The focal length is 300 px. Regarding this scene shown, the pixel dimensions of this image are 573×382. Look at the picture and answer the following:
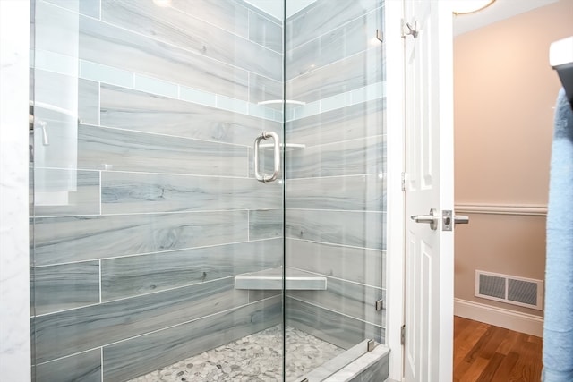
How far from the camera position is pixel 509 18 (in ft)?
7.11

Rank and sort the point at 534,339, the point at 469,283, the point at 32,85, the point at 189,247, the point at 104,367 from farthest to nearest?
the point at 469,283 → the point at 534,339 → the point at 189,247 → the point at 104,367 → the point at 32,85

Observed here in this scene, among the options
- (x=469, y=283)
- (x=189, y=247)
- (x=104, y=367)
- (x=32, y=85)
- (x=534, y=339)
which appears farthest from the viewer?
(x=469, y=283)

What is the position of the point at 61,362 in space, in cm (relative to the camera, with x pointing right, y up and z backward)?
(-91, -69, -123)

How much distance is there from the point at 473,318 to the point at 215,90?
7.97 feet

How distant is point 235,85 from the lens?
1.82 m

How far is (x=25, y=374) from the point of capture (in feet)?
2.41

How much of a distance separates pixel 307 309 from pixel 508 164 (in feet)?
5.83

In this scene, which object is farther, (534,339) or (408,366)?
(534,339)

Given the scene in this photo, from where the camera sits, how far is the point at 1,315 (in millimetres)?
701

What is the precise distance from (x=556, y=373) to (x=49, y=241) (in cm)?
153

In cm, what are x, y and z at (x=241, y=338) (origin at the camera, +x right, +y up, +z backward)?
(-27, -87, -180)

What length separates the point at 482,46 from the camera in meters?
2.29

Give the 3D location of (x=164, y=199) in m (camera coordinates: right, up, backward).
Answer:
(-0.62, -0.04, -1.56)

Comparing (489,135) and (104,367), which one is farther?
(489,135)

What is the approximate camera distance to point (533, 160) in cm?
207

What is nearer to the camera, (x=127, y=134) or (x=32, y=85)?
(x=32, y=85)

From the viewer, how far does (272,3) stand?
1.92 metres

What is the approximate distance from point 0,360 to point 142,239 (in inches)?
31.7

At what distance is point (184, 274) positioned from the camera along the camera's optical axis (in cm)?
163

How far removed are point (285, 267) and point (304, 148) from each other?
0.67 meters

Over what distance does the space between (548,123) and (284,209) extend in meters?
1.83

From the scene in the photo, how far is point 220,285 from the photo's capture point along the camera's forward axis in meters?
1.77
